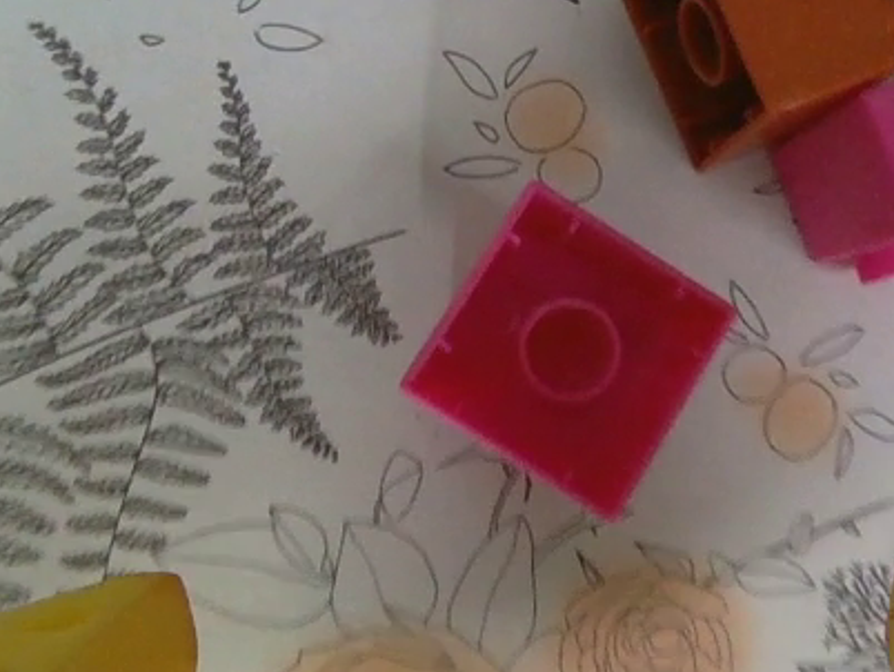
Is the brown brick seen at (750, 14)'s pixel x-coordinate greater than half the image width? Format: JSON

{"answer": "yes"}

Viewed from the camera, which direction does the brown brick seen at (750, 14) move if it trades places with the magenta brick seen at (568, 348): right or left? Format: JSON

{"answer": "left"}

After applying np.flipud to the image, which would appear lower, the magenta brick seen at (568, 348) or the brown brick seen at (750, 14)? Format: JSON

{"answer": "the brown brick"}

